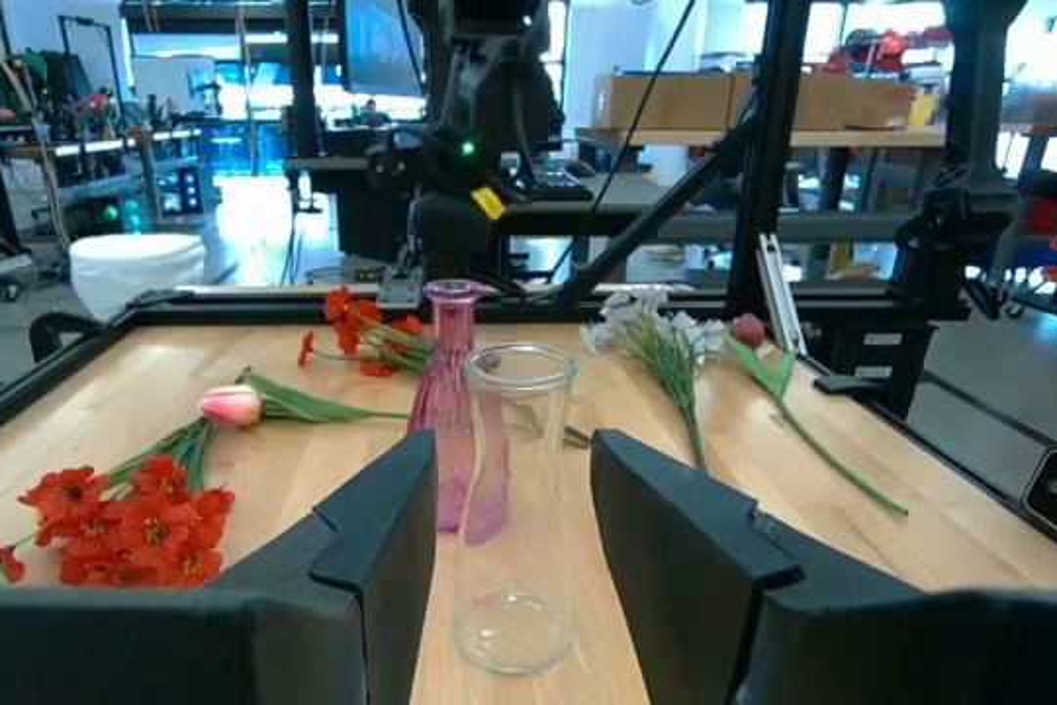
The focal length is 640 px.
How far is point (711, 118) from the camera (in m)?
2.242
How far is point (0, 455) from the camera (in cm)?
47.3
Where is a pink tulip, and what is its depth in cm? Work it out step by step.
Pixel: (229, 402)
Opposite edges: (200, 406), (261, 406)
Size in the image = 261 − 200 = 61 px
True size ≈ 4.6 cm
Distance = focal length × true size / size in the image = 640 × 4.6 / 61 = 48.3 cm
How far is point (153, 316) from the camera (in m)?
0.765
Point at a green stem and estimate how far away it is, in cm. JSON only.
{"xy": [852, 476], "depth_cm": 43.7}
